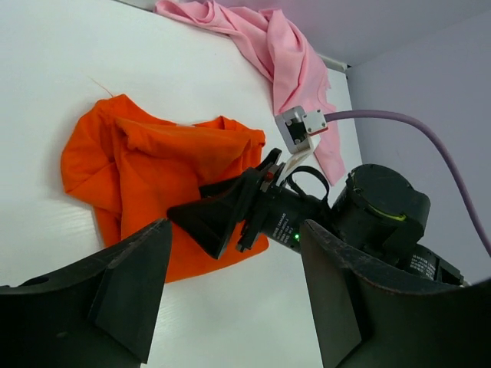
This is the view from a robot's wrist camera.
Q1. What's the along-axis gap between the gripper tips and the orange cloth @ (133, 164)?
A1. 136 millimetres.

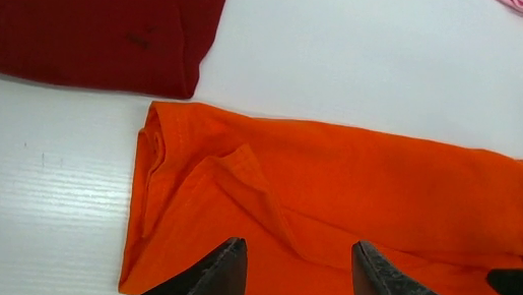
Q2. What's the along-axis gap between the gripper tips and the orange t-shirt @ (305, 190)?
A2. 138 millimetres.

